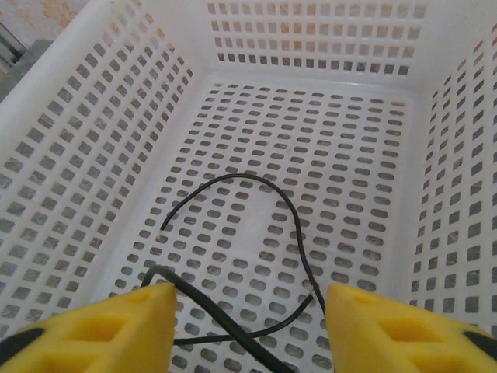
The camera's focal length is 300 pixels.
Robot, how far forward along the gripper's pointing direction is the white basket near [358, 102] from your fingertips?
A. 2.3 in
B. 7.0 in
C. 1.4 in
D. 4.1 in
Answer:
B
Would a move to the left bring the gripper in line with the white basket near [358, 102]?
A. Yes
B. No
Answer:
B
